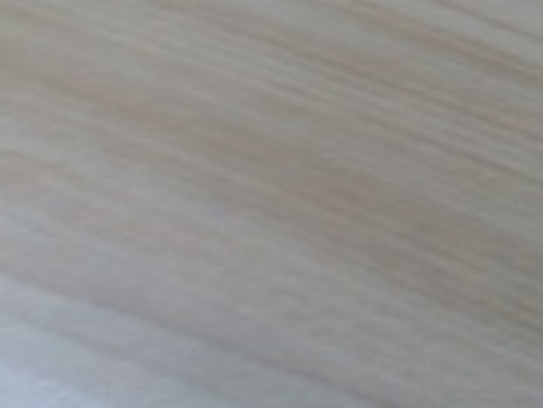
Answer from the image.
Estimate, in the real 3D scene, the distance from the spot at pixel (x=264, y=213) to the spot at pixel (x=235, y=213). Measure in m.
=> 0.005 m
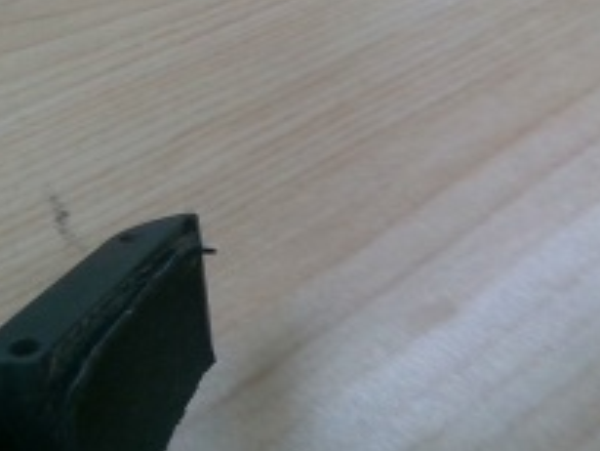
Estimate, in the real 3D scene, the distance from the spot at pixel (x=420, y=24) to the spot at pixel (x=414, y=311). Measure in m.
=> 0.070 m
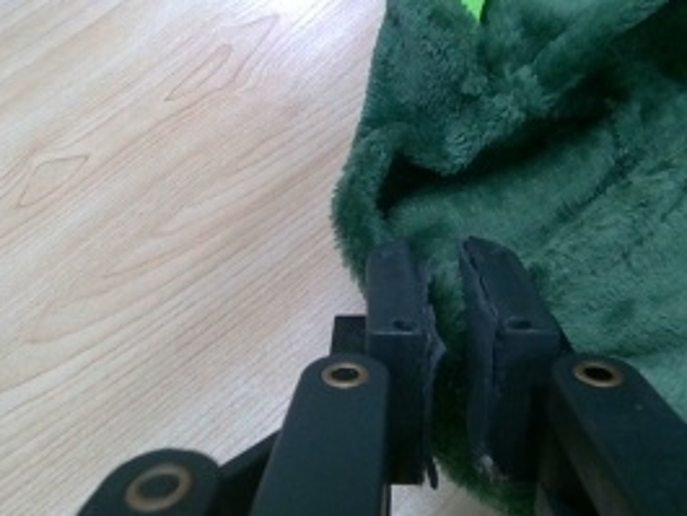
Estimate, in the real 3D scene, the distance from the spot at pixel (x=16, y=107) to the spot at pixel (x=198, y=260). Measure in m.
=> 0.116 m
